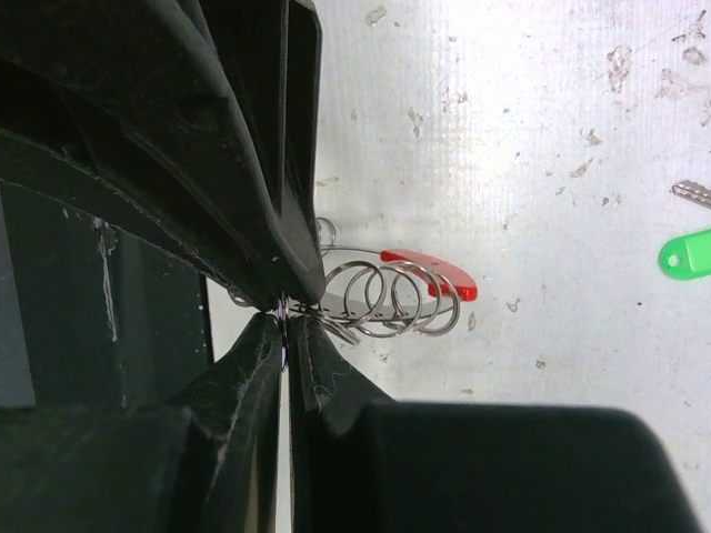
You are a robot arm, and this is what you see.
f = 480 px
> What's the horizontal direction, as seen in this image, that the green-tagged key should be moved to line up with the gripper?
left
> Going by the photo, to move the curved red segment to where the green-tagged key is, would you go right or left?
right
